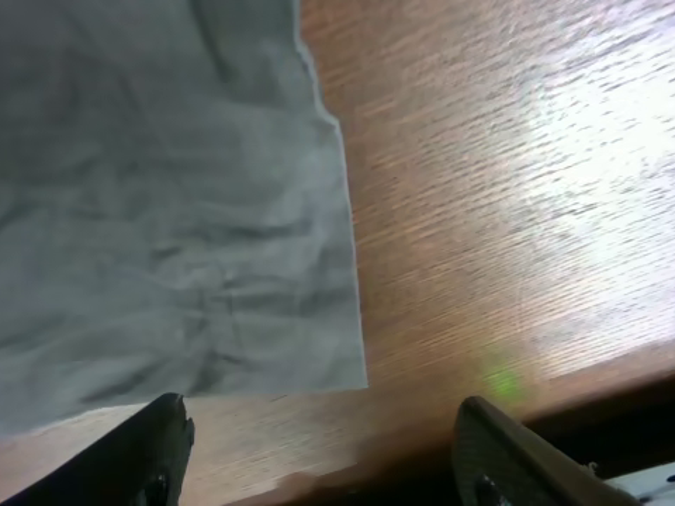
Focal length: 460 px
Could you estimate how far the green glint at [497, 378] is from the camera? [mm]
Approximately 203 mm
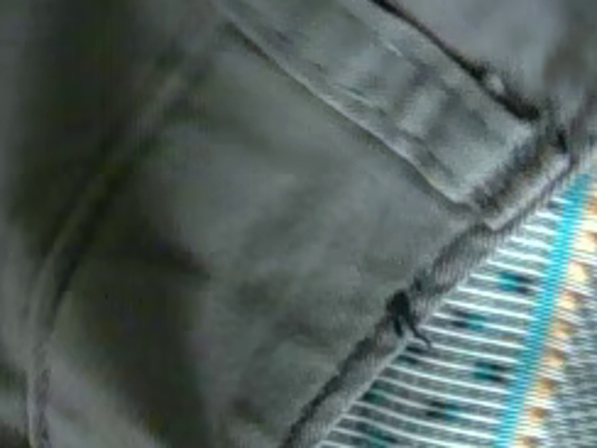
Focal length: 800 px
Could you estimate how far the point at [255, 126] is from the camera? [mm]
Approximately 131 mm
